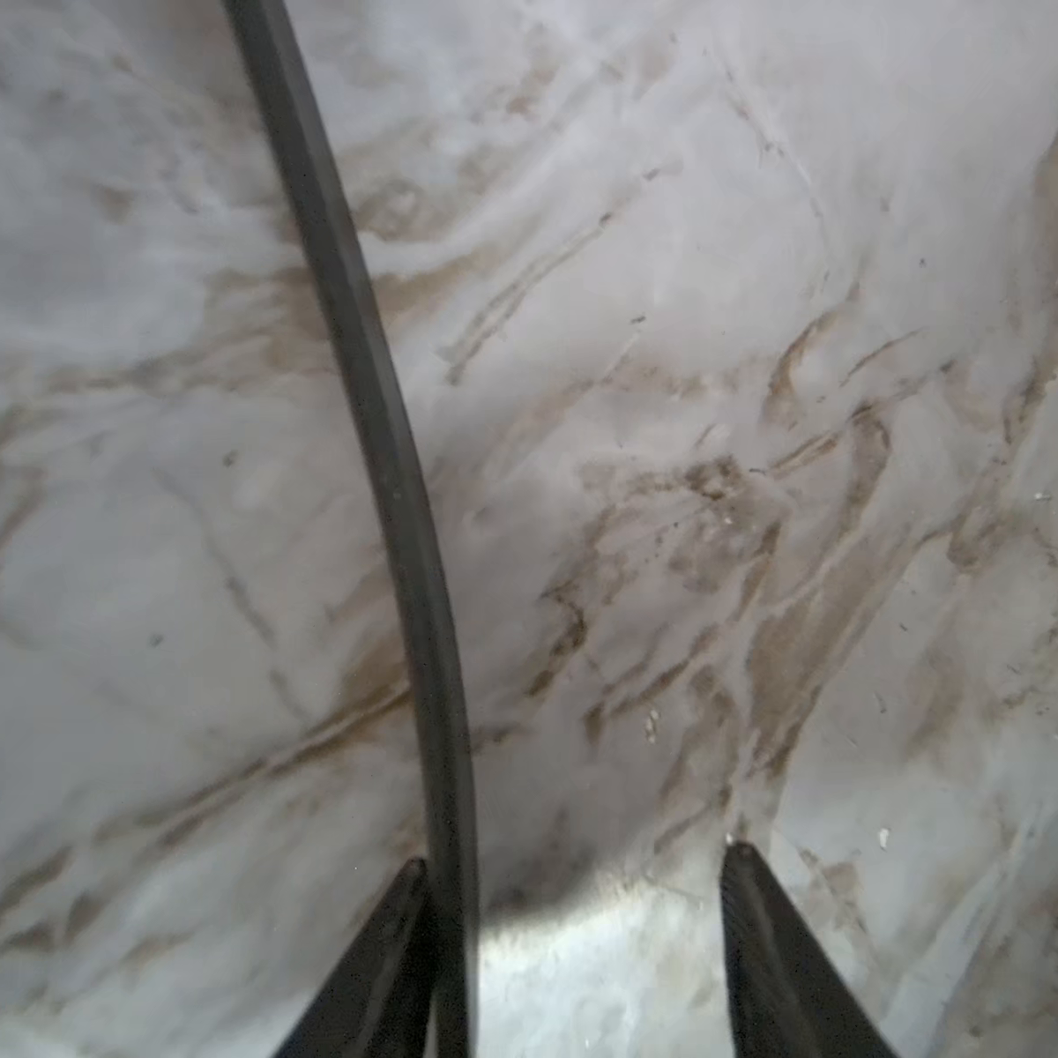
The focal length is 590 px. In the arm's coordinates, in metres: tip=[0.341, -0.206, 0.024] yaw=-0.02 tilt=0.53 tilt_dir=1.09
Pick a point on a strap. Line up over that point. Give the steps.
Strap: pixel (365, 367)
Spot straight below the gripper: (548, 862)
Gap right in the picture ≈ -0.030 m
Gap up in the picture ≈ 0.077 m
Picture right, in the arm's axes = (cos(yaw), sin(yaw)) = (cos(-0.02), sin(-0.02)) = (1.000, -0.020)
Picture up, in the arm's axes = (-sin(yaw), cos(yaw)) = (0.020, 1.000)
Move = gap right × picture right + gap up × picture up = -0.030 × (1.000, -0.020) + 0.077 × (0.020, 1.000) = (-0.028, 0.078) m
New position = tip + move = (0.341, -0.206) + (-0.028, 0.078) = (0.313, -0.128) m
Length of the move = √((-0.028)² + 0.078²) = 0.083 m
Lined up to begin with (within 0.02 m)? 0.083 ≥ 0.02, so no
